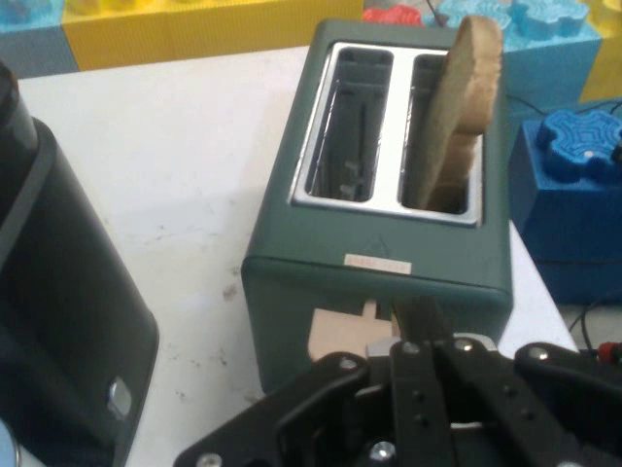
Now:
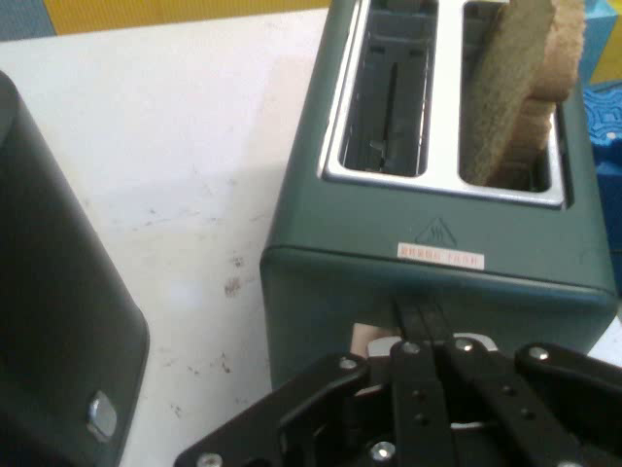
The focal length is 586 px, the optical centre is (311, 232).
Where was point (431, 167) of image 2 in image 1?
[377, 194]
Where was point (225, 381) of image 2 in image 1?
[223, 372]
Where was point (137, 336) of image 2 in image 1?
[148, 333]
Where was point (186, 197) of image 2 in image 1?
[191, 215]
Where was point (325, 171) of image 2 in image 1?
[293, 198]
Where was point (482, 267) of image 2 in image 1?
[409, 272]
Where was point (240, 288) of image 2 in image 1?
[236, 293]
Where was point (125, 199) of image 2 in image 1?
[139, 217]
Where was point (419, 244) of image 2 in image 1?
[361, 255]
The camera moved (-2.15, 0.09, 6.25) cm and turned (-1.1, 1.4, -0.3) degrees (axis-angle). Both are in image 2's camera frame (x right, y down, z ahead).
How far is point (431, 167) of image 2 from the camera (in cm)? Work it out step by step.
Match in image 1: (377, 194)
Lens distortion: small
Corrected for the turn = (377, 194) rotated by (1.1, -1.4, 0.3) degrees = (363, 183)
Shift in x = 363 - 431 = -68 px
Pixels from centre = 363 - 311 = 52 px
Depth = (focal length * move right - pixels from centre * move ahead) / shift = (586 * (-2.15) - 52 * 6.25) / (-68) = (-1259.9 - 325) / (-68) = -1584.9 / (-68) = 23.3 cm
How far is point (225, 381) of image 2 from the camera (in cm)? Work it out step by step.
Match in image 1: (223, 372)
Lens distortion: small
Corrected for the turn = (223, 372) rotated by (1.1, -1.4, 0.3) degrees = (208, 360)
Shift in y = 360 - 381 = -21 px
Pixels from centre = 360 - 232 = 128 px
Depth = (focal length * move down - pixels from centre * move ahead) / shift = (586 * 0.09 - 128 * 6.25) / (-21) = (52.74 - 800) / (-21) = -747.26 / (-21) = 35.6 cm
